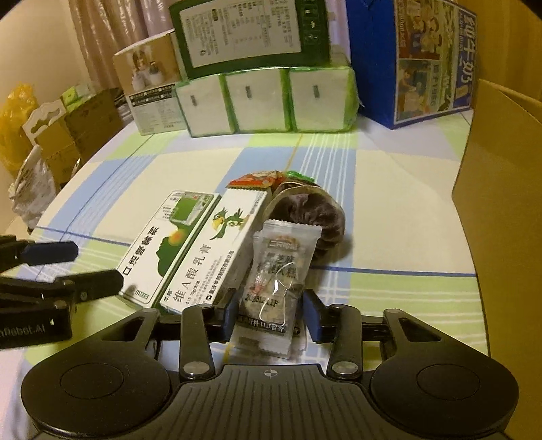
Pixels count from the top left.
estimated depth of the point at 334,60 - 0.277 m
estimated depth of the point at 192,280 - 0.166 m
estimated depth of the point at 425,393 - 0.042 m
